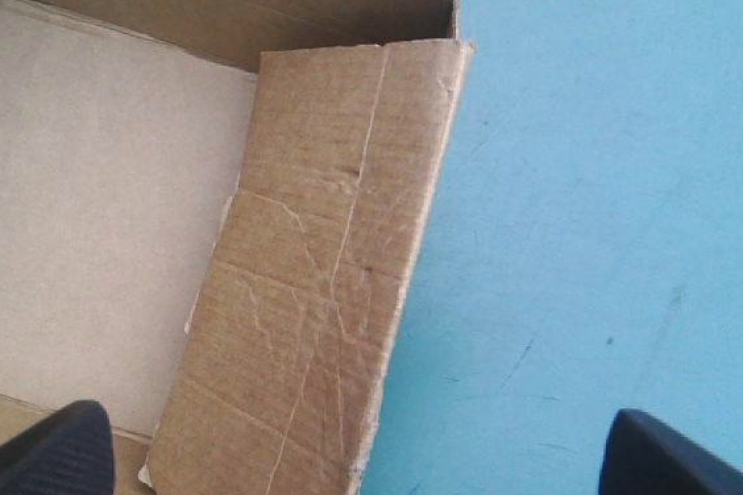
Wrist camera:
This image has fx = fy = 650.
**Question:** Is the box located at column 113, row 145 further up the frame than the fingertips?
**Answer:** yes

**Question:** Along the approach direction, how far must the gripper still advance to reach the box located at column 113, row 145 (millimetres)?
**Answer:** 185

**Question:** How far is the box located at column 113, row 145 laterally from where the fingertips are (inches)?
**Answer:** 4.2 to the left

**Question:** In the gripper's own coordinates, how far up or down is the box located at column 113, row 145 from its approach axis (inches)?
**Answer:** 1.1 up

